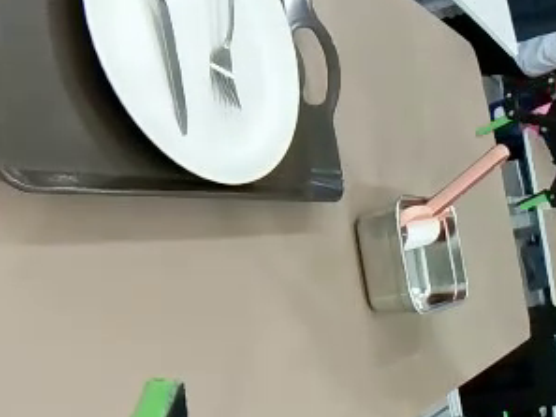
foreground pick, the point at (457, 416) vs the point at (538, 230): the point at (457, 416)
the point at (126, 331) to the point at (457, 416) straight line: 93.2 centimeters
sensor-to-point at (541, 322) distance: 196.9 centimeters
